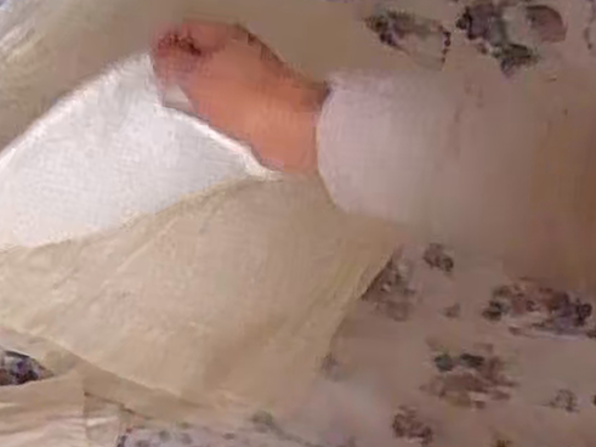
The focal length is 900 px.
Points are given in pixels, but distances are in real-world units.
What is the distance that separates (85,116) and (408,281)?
0.840 feet

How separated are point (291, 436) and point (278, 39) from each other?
397 millimetres

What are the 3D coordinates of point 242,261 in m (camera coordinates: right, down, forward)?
(-0.040, 0.027, 0.647)

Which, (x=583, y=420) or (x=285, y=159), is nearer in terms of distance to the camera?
(x=285, y=159)

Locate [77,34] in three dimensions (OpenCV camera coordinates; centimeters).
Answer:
(-18.6, -16.0, 74.5)

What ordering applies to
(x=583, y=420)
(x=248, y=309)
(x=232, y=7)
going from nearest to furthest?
(x=583, y=420)
(x=248, y=309)
(x=232, y=7)

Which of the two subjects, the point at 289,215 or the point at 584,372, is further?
the point at 289,215

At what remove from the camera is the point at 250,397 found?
556 millimetres

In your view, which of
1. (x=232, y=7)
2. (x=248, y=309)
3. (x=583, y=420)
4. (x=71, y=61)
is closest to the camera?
(x=583, y=420)

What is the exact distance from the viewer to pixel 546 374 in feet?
1.928

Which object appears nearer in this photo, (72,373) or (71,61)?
(72,373)

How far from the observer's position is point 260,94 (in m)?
0.461

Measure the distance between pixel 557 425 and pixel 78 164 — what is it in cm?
33.4

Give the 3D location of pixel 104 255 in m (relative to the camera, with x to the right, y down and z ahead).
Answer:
(-0.139, 0.023, 0.637)

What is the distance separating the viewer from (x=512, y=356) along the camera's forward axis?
0.603 meters

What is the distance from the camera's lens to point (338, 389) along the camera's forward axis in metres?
0.568

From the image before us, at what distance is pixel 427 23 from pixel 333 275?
0.962ft

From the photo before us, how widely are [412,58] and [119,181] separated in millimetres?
339

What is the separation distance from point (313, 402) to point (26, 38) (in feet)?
1.298

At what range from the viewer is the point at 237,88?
46.4 cm

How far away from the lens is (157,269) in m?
0.635

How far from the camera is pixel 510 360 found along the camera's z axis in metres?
0.599

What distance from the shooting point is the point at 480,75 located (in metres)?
0.828
